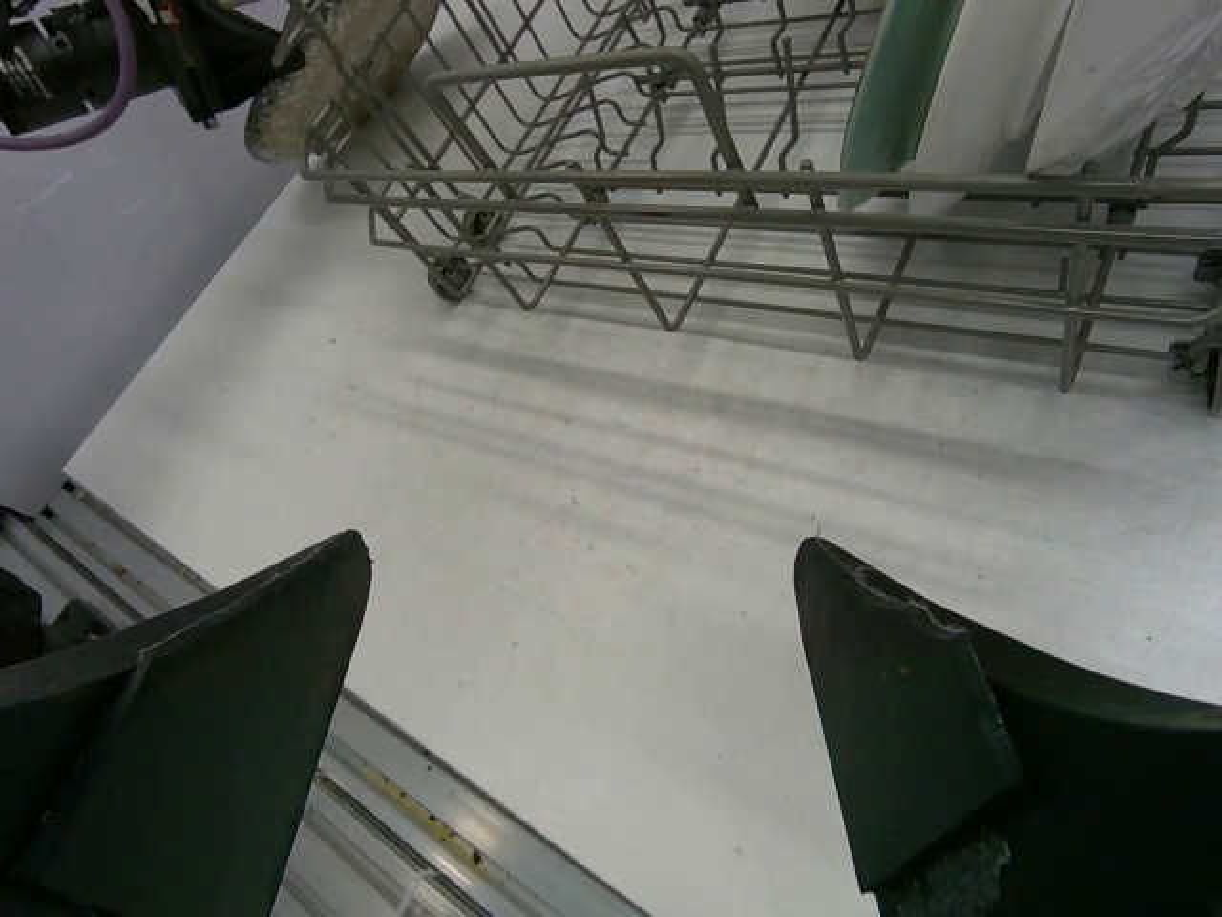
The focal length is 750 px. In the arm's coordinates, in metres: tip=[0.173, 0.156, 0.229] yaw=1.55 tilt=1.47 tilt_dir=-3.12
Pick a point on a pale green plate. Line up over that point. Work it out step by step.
Pale green plate: pixel (905, 58)
Going straight down, the gripper lands at: (811, 764)
Error right in the picture ≈ 0.097 m
Error up in the picture ≈ 0.191 m
Picture right, in the arm's axes = (cos(yaw), sin(yaw)) = (cos(1.55), sin(1.55)) = (0.021, 1.000)
Picture up, in the arm's axes = (-sin(yaw), cos(yaw)) = (-1.000, 0.021)
Move = error right × picture right + error up × picture up = 0.097 × (0.021, 1.000) + 0.191 × (-1.000, 0.021) = (-0.189, 0.101) m
New position = tip + move = (0.173, 0.156) + (-0.189, 0.101) = (-0.016, 0.257) m
Length of the move = √((-0.189)² + 0.101²) = 0.214 m
Already lined up (within 0.02 m)? 0.214 ≥ 0.02, so no
